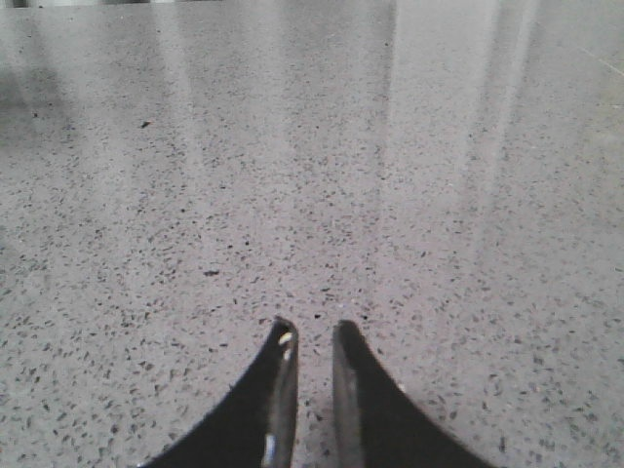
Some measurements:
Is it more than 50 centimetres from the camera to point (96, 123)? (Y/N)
N.

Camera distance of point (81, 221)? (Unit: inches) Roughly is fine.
9 inches.

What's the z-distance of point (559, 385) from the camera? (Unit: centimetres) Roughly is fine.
15 centimetres.

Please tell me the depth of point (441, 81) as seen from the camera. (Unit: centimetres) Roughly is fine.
37 centimetres.

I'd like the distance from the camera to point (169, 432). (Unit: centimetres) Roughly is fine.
14 centimetres.

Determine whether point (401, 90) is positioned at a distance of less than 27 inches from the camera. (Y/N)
Y.

